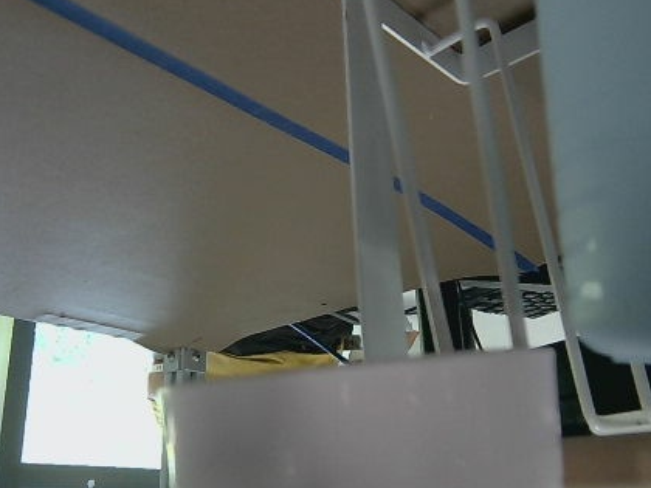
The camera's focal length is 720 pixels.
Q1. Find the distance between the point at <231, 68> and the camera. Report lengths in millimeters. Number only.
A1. 301

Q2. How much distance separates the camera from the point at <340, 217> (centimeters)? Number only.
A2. 44.7

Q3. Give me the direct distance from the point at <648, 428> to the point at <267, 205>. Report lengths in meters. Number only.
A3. 0.270

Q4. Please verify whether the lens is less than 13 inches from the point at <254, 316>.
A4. no

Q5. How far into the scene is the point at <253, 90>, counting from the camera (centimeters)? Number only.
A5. 31.6

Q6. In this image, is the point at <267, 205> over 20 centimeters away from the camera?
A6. yes

